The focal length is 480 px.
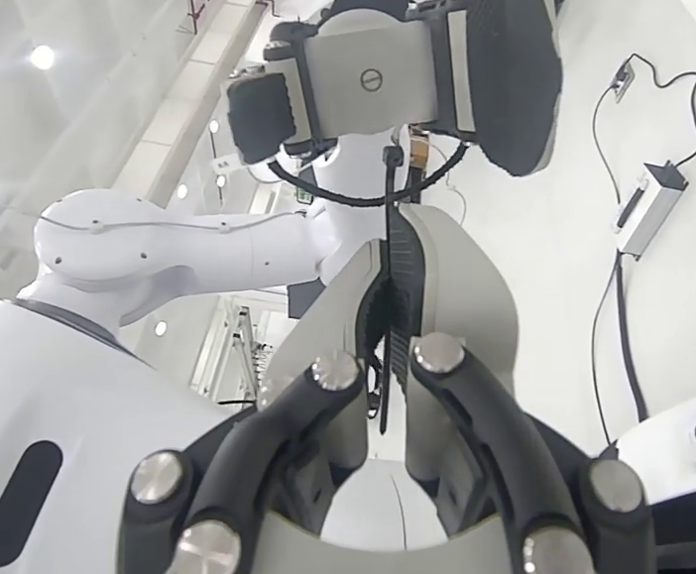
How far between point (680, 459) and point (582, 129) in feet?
4.894

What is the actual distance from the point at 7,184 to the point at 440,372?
4.398 metres

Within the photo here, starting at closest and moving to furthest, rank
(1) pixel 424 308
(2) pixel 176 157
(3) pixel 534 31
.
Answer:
(1) pixel 424 308
(3) pixel 534 31
(2) pixel 176 157

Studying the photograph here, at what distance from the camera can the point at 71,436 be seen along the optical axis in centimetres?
31.6

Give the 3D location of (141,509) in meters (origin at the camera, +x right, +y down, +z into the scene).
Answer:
(-0.029, 0.032, 0.071)

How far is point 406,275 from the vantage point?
4.36 inches

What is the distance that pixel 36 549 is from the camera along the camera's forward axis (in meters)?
0.281

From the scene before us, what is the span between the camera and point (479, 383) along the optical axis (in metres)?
0.084

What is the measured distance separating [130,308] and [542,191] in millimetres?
1958

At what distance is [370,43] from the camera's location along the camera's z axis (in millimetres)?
168

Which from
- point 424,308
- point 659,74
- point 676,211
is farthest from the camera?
point 659,74

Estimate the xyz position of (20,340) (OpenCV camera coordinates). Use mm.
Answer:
(-228, 37, 337)

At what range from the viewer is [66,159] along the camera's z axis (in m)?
3.997

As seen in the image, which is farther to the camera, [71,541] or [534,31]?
[71,541]

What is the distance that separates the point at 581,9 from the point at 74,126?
3.975m

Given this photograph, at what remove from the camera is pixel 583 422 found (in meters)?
1.474

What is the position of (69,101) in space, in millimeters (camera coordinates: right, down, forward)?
(-2386, -1597, 3948)

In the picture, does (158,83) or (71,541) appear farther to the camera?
(158,83)

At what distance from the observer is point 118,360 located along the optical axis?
0.375 m

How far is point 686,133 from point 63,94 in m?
4.439

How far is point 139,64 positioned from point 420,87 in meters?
5.310

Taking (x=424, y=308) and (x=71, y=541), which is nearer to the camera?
(x=424, y=308)

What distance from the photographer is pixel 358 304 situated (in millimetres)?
105
